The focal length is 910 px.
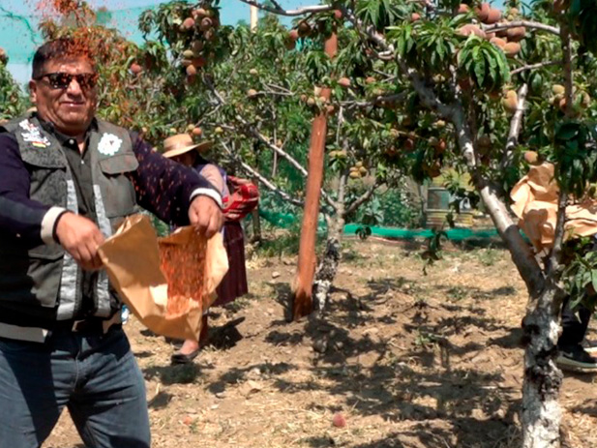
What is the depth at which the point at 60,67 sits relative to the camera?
7.81 ft

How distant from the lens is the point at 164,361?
6218mm

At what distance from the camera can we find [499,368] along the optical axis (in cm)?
600

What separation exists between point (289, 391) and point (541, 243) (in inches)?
96.2

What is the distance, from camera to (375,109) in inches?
214

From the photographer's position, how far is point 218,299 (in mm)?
6017

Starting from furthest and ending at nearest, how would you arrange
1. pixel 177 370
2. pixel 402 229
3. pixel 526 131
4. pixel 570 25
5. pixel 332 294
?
pixel 402 229, pixel 332 294, pixel 177 370, pixel 526 131, pixel 570 25

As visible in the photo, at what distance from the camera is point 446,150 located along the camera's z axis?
455 cm

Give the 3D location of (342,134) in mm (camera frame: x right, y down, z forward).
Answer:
(348, -737, 7571)

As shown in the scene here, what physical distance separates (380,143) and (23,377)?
404cm

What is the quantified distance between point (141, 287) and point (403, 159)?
3.94 m

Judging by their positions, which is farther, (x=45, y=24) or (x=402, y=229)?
(x=402, y=229)

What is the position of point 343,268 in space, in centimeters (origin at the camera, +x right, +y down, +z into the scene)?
(47, 47, 996)

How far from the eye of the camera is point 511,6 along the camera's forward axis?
4.41 m

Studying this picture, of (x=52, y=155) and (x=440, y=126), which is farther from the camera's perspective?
(x=440, y=126)

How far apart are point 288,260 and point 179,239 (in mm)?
8097

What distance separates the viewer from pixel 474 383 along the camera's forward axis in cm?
564

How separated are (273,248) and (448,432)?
6.54 metres

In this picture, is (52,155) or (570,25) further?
(570,25)

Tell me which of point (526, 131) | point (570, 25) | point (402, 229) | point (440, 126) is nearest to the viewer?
point (570, 25)

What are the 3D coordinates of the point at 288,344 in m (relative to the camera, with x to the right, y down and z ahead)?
(-0.08, 0.87, 6.66)

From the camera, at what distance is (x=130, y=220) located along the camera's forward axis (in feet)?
6.76

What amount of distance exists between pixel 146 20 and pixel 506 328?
11.8ft
